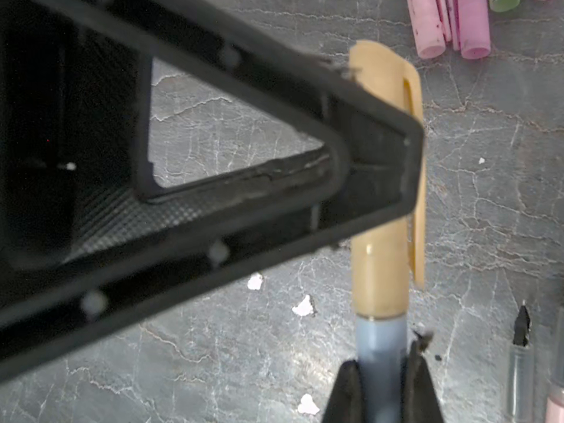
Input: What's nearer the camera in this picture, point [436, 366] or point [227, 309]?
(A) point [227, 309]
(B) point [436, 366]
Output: B
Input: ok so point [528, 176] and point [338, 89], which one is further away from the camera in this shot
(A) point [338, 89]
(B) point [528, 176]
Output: B
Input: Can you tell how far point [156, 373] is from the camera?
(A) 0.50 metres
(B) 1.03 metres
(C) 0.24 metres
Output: C
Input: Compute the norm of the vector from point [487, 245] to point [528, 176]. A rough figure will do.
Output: 0.03 metres
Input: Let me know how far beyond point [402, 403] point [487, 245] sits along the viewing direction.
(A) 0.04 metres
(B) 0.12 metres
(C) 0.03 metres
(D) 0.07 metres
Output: D
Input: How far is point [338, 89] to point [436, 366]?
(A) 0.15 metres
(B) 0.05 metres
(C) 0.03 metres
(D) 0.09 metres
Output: A
